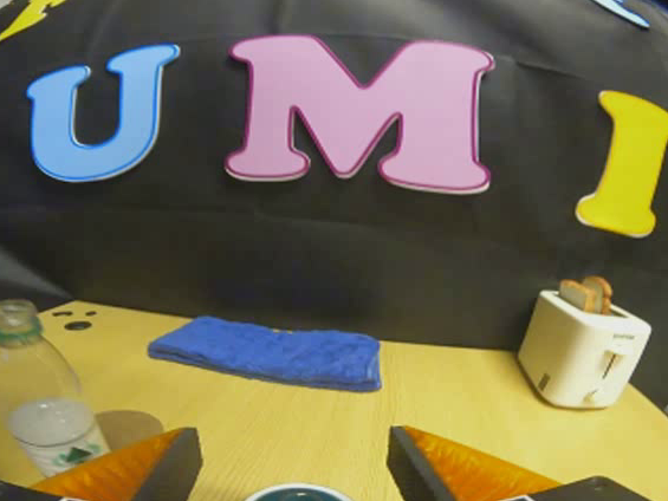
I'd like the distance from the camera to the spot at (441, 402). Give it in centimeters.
44.8
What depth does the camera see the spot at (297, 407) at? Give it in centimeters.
41.3
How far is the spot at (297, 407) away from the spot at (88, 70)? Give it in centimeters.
70.8
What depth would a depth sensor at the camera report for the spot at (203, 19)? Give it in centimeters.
49.5
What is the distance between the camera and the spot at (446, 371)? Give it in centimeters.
54.0
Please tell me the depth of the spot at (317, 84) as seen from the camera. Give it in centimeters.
51.8
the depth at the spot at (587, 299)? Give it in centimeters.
45.3
